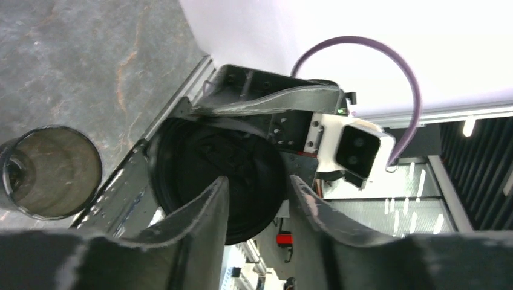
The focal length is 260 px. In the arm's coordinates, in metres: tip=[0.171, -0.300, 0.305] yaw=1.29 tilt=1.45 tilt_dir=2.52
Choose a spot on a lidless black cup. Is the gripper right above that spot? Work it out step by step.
Lidless black cup: at (50, 161)
Spot straight below the gripper: (5, 197)
Gap right in the image ≈ 0.062 m
Gap up in the image ≈ 0.054 m
Image right, in the arm's axes = (cos(yaw), sin(yaw)) = (cos(1.29), sin(1.29)) = (0.277, 0.961)
Image up, in the arm's axes = (-sin(yaw), cos(yaw)) = (-0.961, 0.277)
Move = gap right × image right + gap up × image up = 0.062 × (0.277, 0.961) + 0.054 × (-0.961, 0.277) = (-0.035, 0.075) m
Target = tip + move = (0.171, -0.300) + (-0.035, 0.075) = (0.136, -0.225) m
Distance to move = √((-0.035)² + 0.075²) = 0.083 m
Lined up (within 0.02 m)? 0.083 ≥ 0.02, so no
